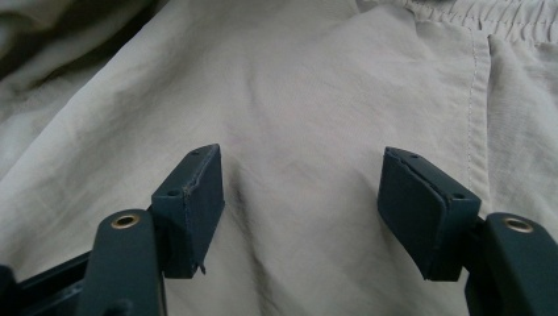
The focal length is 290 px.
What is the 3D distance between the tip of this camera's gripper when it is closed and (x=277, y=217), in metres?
0.031

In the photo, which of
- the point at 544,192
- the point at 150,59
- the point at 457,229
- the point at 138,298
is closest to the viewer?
the point at 138,298

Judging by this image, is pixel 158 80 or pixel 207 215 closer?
pixel 207 215

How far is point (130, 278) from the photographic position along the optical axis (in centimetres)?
5.0

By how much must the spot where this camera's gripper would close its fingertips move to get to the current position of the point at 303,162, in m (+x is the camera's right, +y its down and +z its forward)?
(0.004, -0.004, 0.030)

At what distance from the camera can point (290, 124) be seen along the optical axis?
15.1 cm

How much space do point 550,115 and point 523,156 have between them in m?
0.029

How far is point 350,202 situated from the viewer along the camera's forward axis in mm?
131

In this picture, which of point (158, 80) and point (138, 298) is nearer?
point (138, 298)

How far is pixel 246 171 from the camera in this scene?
141 mm

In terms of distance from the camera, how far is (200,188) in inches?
3.17

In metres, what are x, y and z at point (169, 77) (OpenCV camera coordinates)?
(-0.063, -0.046, 0.163)

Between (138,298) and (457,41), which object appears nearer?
(138,298)

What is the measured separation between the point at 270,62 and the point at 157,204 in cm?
12.3

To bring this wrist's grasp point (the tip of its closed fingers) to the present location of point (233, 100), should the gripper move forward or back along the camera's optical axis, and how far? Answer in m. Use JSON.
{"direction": "forward", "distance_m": 0.047}

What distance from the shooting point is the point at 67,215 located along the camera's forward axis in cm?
13.4

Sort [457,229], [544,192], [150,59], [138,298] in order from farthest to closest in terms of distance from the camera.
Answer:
[150,59]
[544,192]
[457,229]
[138,298]

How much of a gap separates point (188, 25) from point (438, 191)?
16.1cm

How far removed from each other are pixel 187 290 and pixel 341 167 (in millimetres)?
87

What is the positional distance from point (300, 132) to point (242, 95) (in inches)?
1.57

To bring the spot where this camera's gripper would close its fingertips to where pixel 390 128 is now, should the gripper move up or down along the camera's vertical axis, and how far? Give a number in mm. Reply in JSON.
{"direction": "up", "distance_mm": 22}

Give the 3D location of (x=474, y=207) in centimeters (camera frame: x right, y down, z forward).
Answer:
(4.7, 1.2, 6.8)

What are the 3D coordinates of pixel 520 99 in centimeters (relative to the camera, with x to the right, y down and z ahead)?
(12.8, -3.1, 15.0)

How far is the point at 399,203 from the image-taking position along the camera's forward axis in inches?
3.58

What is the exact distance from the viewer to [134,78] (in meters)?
0.154

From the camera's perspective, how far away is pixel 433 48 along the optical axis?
0.562ft

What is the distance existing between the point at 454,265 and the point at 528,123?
0.114 meters
